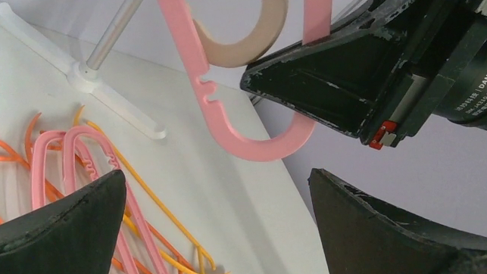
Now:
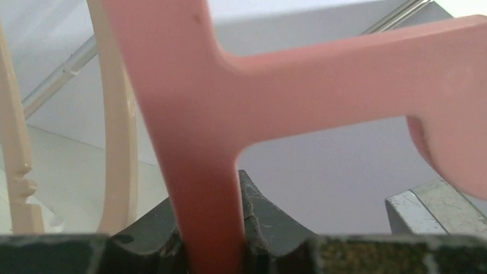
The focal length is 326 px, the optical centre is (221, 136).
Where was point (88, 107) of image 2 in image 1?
hidden
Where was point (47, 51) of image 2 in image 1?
out of view
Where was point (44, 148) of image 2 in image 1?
[139, 72]
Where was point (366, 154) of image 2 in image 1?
hidden
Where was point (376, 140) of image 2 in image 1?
out of view
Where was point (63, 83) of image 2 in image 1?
out of view
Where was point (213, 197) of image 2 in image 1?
moved
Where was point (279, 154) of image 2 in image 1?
hidden
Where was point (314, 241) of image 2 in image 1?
on the gripper
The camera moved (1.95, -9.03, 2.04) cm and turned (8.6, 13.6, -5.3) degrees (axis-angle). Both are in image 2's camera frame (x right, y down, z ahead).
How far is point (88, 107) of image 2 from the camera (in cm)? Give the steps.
Match in image 1: hidden, so can't triangulate
Depth ≈ 72.7 cm
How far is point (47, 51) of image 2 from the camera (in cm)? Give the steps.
Match in image 1: out of view, so can't triangulate
Depth ≈ 57.8 cm
